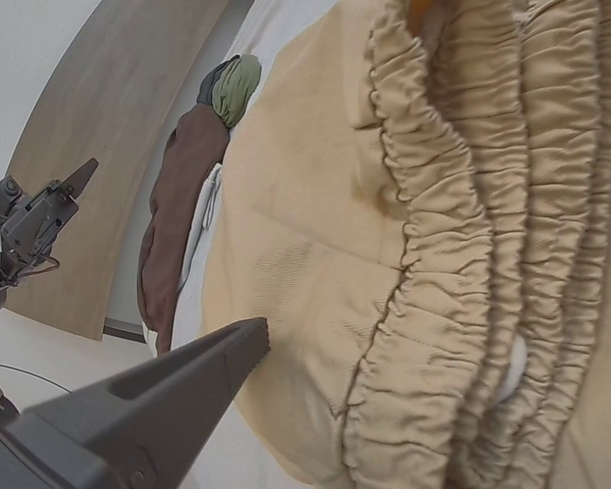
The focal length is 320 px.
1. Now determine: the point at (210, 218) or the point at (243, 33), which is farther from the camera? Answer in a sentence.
As for the point at (210, 218) and the point at (243, 33), the farther away is the point at (243, 33).
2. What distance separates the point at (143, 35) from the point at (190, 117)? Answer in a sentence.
The real-world distance between the point at (143, 35) and the point at (190, 117) is approximately 24.7 inches.
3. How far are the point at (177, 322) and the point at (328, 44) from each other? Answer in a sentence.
Going straight from the point at (177, 322) to the point at (328, 44) covers 16.9 inches.
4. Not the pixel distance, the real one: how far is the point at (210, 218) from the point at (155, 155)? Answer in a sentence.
The 3D distance between the point at (210, 218) and the point at (155, 155) comes to 25.7 inches.
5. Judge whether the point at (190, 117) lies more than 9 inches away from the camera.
yep
